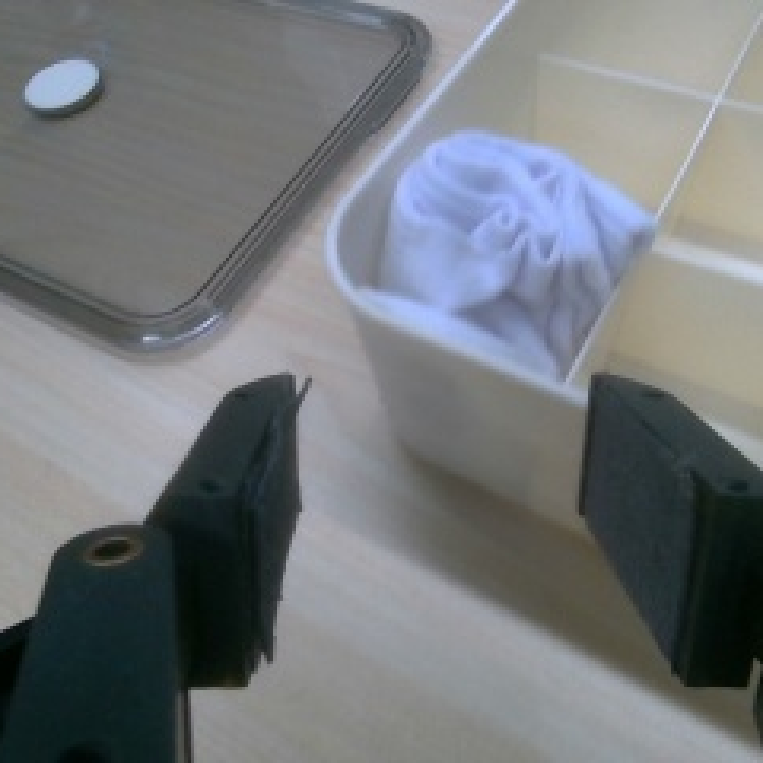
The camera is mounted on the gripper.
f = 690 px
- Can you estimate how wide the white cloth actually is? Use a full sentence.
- A grasp on the white cloth requires a jaw opening of about 5.7 cm.
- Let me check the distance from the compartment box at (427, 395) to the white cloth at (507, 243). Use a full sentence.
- As the crow flies, the compartment box to the white cloth is 4.0 cm.
